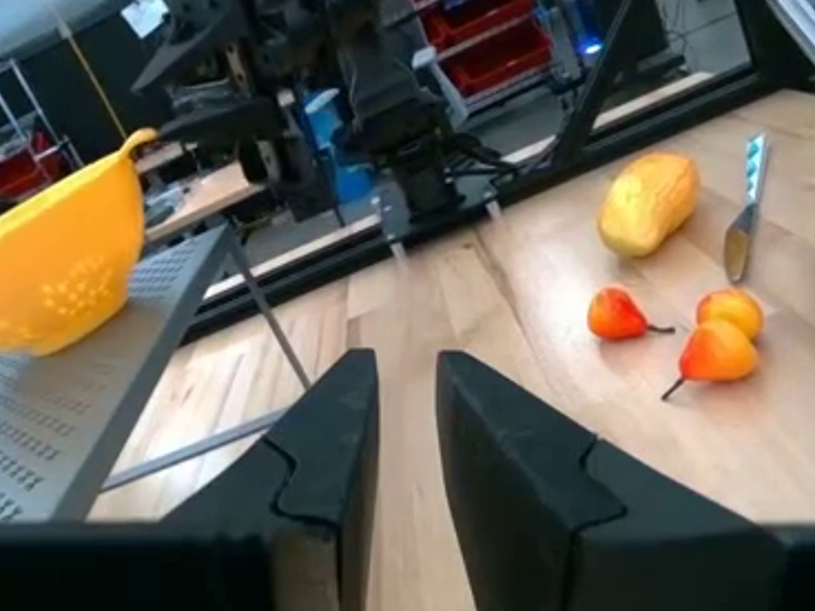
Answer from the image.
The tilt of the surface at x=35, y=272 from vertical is 27 deg.
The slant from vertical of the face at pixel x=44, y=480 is 89 deg.
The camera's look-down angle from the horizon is 23 deg.
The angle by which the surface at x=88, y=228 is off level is 66 deg.
